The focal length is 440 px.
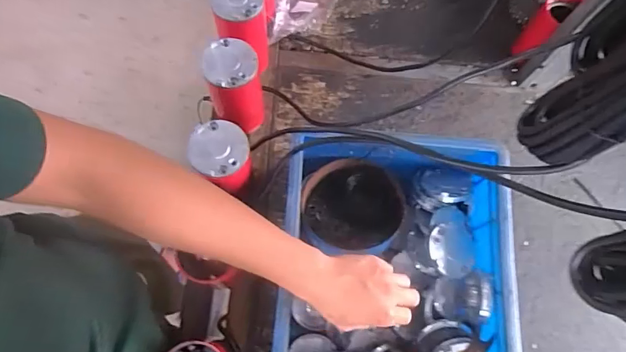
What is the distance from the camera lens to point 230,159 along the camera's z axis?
1.799ft

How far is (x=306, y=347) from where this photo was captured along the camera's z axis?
0.636 m

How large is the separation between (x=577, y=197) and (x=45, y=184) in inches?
30.52

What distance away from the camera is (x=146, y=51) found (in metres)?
1.747

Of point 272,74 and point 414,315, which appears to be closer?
point 414,315

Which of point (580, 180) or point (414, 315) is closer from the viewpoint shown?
point (414, 315)

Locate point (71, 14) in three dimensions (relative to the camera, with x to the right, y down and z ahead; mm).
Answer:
(-990, -663, 1794)

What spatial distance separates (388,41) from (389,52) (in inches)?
0.86

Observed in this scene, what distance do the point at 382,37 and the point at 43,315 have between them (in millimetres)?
693

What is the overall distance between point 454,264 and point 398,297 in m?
0.138

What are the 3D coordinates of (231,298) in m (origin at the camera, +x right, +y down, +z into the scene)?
(-0.125, 0.188, 0.674)

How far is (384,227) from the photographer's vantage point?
68.0 cm

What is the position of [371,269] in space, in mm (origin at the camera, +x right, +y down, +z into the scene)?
(67, 108, 504)

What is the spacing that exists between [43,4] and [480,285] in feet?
6.676

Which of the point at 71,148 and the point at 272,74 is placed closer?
the point at 71,148

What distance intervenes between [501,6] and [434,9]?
12.4 centimetres

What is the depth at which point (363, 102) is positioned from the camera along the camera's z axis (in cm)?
78.7

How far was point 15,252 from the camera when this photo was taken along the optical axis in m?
0.403

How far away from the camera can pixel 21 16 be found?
5.921ft

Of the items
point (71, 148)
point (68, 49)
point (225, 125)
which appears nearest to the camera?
point (71, 148)

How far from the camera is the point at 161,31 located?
1.784 meters

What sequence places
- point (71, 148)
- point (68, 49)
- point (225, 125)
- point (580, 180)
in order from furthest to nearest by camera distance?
point (68, 49) > point (580, 180) > point (225, 125) > point (71, 148)

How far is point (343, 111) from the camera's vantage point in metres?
0.776
